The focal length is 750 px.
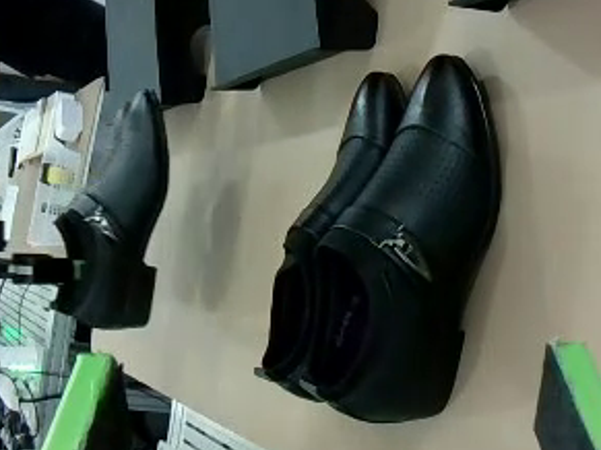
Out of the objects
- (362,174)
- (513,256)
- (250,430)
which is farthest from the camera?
(250,430)

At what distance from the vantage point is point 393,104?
595 mm

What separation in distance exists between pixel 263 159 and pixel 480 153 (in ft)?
1.17

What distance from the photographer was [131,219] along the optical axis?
79.1 centimetres

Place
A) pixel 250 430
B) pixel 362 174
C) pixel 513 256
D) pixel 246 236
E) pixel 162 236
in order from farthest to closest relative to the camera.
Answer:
pixel 162 236 → pixel 246 236 → pixel 250 430 → pixel 362 174 → pixel 513 256

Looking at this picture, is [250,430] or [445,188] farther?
[250,430]

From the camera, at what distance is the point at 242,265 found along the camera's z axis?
2.699 ft

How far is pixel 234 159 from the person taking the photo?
34.95 inches

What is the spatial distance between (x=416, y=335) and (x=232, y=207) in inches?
16.58

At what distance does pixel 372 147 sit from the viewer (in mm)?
585

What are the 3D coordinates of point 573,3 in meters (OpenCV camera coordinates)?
(0.191, -0.153, 0.482)

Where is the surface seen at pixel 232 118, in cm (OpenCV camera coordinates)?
(-8.5, -13.1, 91.7)

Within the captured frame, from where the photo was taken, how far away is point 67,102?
7.691 feet

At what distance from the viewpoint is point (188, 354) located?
2.959 ft

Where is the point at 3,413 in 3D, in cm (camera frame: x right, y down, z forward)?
(-94.9, 61.7, 222.0)

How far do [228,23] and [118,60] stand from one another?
376mm

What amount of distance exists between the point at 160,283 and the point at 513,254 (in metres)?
0.62

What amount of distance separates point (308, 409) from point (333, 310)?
0.18m

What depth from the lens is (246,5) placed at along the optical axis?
746 millimetres

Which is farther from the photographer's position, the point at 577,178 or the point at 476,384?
the point at 476,384

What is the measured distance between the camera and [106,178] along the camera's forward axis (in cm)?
80.2

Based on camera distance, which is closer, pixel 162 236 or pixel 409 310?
pixel 409 310

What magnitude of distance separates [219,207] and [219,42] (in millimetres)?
205
